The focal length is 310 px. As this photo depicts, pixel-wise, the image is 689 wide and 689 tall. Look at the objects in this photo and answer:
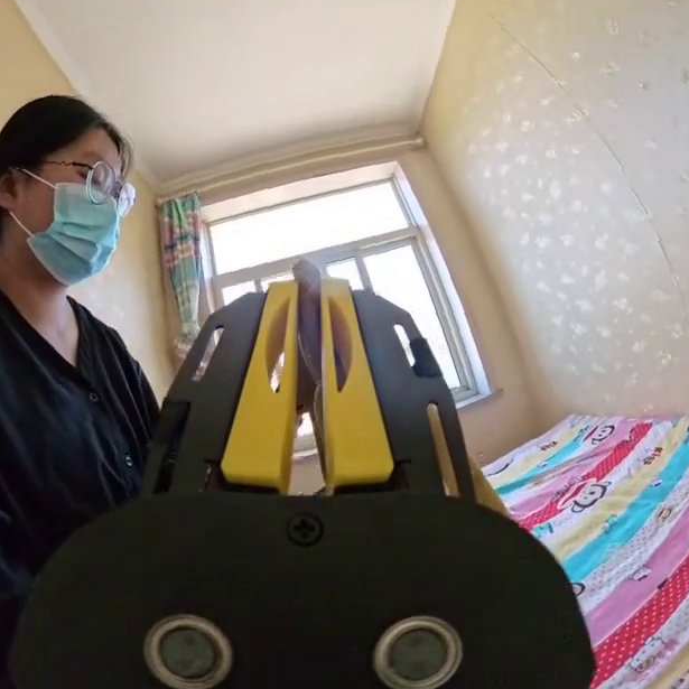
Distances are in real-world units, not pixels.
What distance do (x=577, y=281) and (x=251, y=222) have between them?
8.936ft

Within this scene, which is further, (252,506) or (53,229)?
(53,229)

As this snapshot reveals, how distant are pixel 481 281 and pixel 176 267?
101.38 inches

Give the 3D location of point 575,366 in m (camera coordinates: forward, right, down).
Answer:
(1.847, 1.579, 0.213)

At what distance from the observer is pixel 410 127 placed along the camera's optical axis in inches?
101.26

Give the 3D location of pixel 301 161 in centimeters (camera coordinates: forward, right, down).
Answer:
(248.1, -36.1, -164.1)

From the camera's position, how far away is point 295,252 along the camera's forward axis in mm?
2663

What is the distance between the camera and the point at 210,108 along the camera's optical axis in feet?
5.887

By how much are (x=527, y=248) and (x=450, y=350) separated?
103.0 cm

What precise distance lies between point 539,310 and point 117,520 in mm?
2501

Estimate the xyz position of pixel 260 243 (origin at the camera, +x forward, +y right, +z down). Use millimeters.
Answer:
(2707, -776, -924)

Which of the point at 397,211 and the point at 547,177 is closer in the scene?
the point at 547,177

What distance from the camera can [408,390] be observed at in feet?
0.267

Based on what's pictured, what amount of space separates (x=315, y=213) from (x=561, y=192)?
6.835ft

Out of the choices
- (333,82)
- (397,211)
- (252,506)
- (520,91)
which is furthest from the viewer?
(397,211)

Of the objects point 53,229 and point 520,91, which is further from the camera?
point 520,91

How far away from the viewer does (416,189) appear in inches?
100.84

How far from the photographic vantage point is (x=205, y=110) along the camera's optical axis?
180.0 cm

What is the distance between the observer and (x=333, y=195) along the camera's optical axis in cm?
277.7

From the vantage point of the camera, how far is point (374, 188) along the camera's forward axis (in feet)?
9.180

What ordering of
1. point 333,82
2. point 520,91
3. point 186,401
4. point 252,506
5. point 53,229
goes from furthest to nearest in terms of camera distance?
1. point 333,82
2. point 520,91
3. point 53,229
4. point 186,401
5. point 252,506

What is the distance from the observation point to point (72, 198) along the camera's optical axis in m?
0.228

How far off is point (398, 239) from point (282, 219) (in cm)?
110.4
